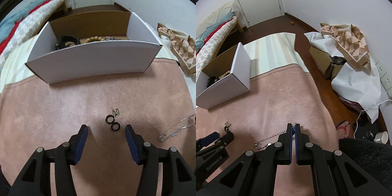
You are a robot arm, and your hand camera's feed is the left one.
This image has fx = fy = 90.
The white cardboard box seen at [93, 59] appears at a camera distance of 10.9 centimetres.
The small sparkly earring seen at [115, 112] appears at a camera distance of 13.5 centimetres.
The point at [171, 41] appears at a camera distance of 46.3 centimetres.
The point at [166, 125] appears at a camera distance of 12.1 centimetres.
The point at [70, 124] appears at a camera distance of 13.4 centimetres.
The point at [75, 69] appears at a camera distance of 12.6 centimetres.
